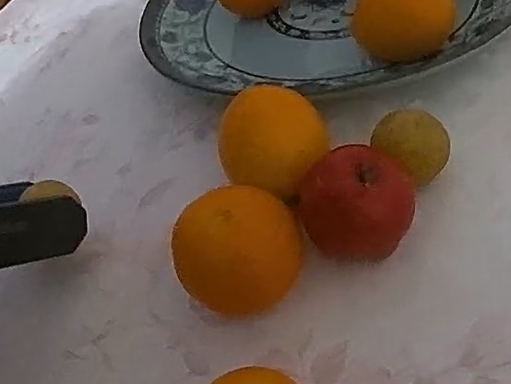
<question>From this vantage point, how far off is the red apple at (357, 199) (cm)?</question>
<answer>13.9 cm</answer>
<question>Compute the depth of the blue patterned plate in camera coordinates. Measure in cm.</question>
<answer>23.4 cm</answer>
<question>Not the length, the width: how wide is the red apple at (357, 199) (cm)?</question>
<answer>3.0 cm</answer>
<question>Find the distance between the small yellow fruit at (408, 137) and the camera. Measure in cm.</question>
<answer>15.5 cm</answer>
